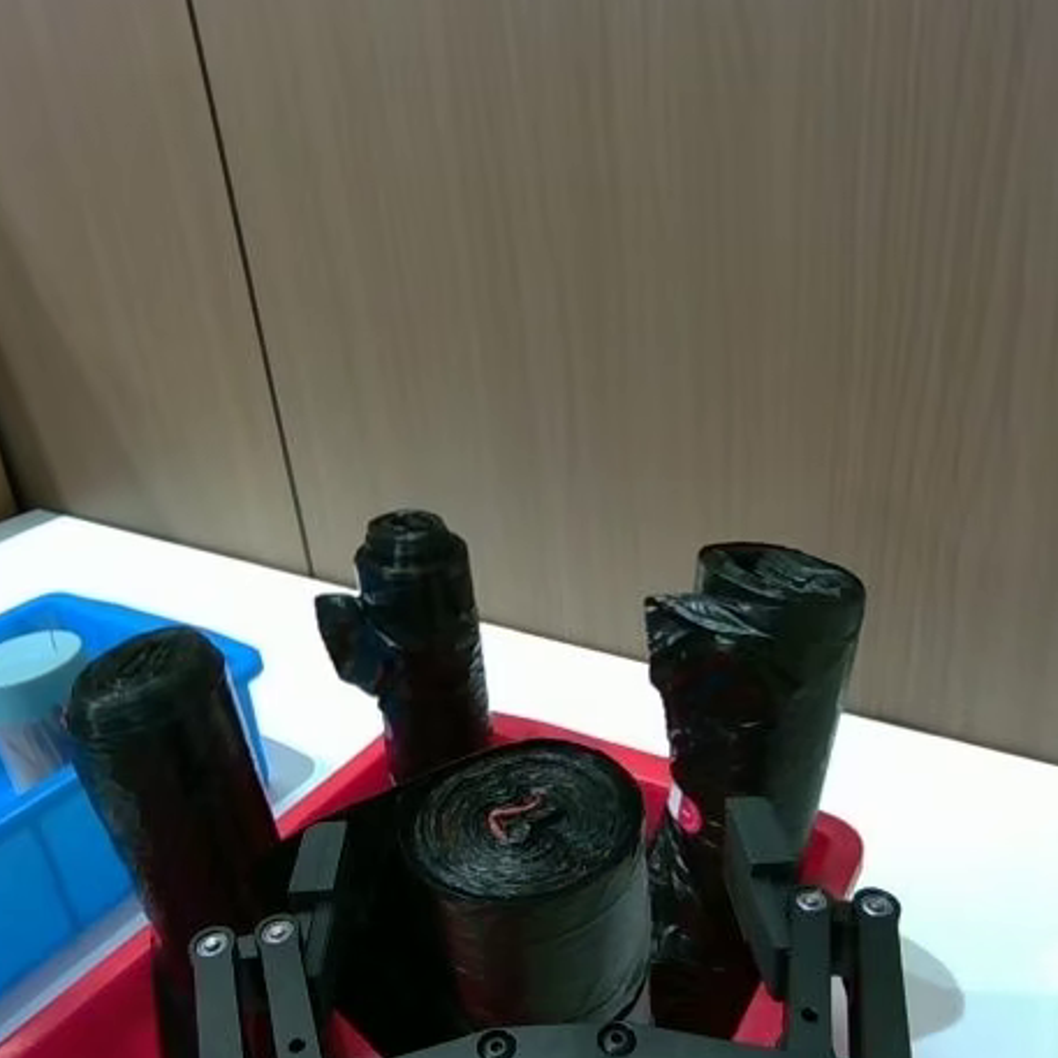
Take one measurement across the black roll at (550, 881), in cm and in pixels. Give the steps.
Real size: about 3.7 cm
Edge pixels: (427, 888), (644, 876)
Apparent size = sqrt((644 - 427)^2 + (888 - 876)^2) = 217 px
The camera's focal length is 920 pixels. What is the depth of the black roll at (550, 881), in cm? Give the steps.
Distance from the camera = focal length * real size / apparent size = 920 * 3.7 / 217 = 15.7 cm
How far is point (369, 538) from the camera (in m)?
0.31
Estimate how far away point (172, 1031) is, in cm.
25.5
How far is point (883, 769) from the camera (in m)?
0.42
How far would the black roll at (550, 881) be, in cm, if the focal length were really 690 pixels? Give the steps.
Distance from the camera = focal length * real size / apparent size = 690 * 3.7 / 217 = 11.8 cm
